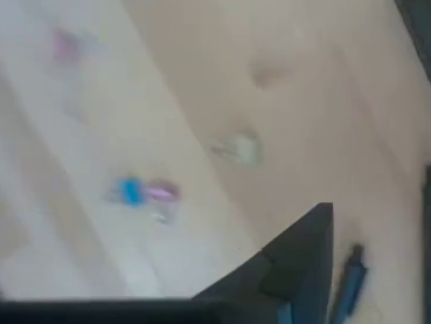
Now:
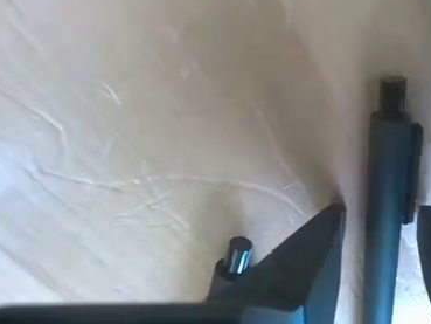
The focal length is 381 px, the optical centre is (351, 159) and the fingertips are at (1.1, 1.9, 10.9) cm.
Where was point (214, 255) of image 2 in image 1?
[346, 254]
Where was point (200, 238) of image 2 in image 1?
[340, 245]
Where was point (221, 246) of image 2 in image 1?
[349, 249]
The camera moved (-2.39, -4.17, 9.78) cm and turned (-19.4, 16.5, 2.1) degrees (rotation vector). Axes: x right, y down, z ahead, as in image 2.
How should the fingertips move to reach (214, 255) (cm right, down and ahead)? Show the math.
Same point in image 1: (346, 254)
Lens distortion: small
With the camera's turn undone = (346, 254) rotated by (19.4, -16.5, -2.1) degrees = (235, 126)
Parallax in y = 126 - 255 = -129 px
Pixels from centre = 126 - 159 = -33 px
Depth = (focal length * move down - pixels from centre * move ahead) / parallax = (381 * (-4.17) - (-33) * 9.78) / (-129) = (-1588.77 - (-322.74)) / (-129) = -1266.03 / (-129) = 9.8 cm
Right of the camera = (x - centre x) * depth / focal length = (214 - 351) * 9.8 / 381 = -3.5 cm
Down from the camera = (y - centre y) * depth / focal length = (255 - 159) * 9.8 / 381 = 2.5 cm
Offset = (right, down, depth) - fingertips = (-3.5, 2.5, 9.8) - (1.1, 1.9, 10.9) = (-4.6, 0.6, -1.1) cm
If I closed now, would that point be between the fingertips? maybe
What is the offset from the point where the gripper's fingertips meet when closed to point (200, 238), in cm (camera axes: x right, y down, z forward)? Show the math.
Same point in image 1: (340, 245)
Lens distortion: small
With the camera's turn undone = (340, 245) rotated by (19.4, -16.5, -2.1) degrees = (227, 117)
Parallax in y = 117 - 238 = -121 px
Pixels from centre = 117 - 159 = -42 px
Depth = (focal length * move down - pixels from centre * move ahead) / parallax = (381 * (-4.17) - (-42) * 9.78) / (-121) = (-1588.77 - (-410.76)) / (-121) = -1178.01 / (-121) = 9.7 cm
Right of the camera = (x - centre x) * depth / focal length = (200 - 351) * 9.7 / 381 = -3.8 cm
Down from the camera = (y - centre y) * depth / focal length = (238 - 159) * 9.7 / 381 = 2.0 cm
Offset = (right, down, depth) - fingertips = (-3.8, 2.0, 9.7) - (1.1, 1.9, 10.9) = (-4.9, 0.1, -1.2) cm
If I closed now, would that point be between the fingertips? maybe
